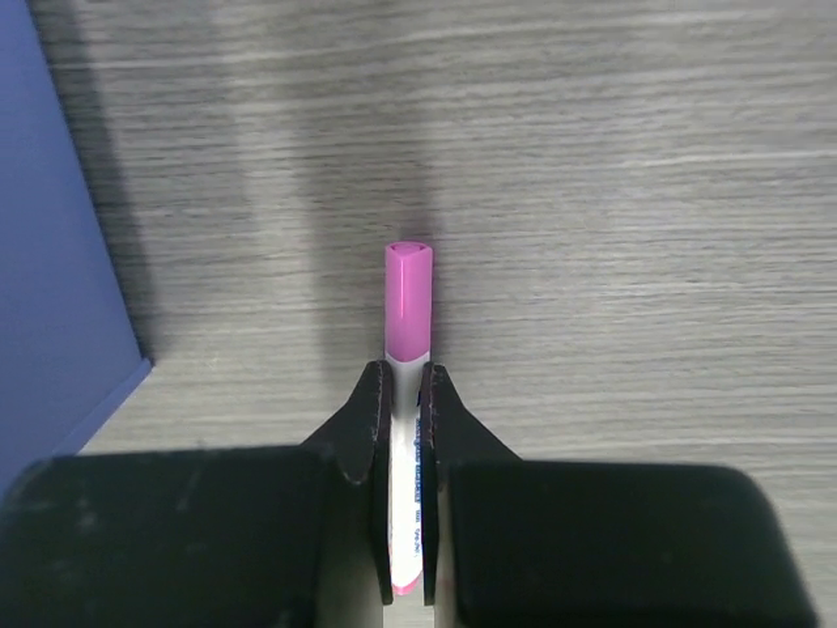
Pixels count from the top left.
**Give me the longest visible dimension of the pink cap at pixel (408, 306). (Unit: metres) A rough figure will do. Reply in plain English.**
Estimated 0.03 m.

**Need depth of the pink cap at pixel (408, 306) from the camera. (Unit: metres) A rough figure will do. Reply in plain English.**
That's 0.14 m.

